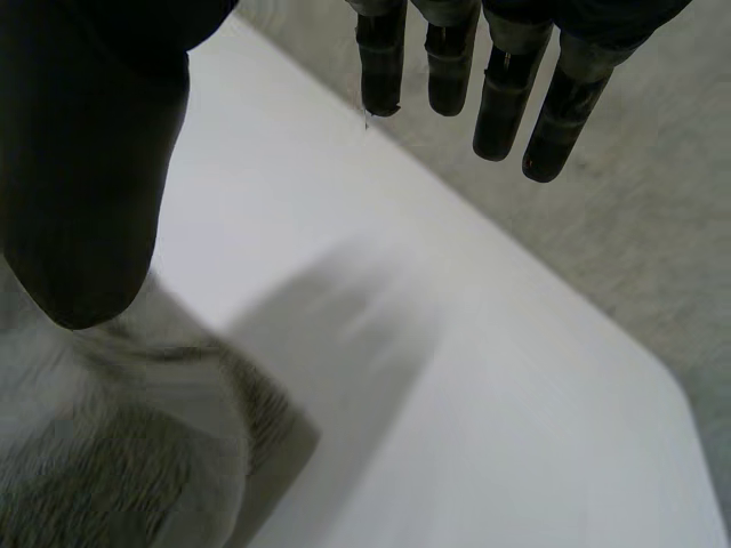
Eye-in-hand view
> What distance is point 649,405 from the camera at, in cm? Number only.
41.7
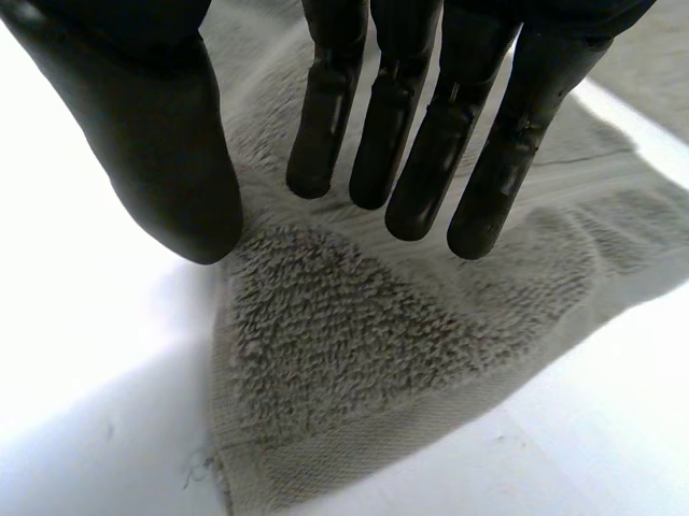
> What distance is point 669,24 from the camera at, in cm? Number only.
49.1
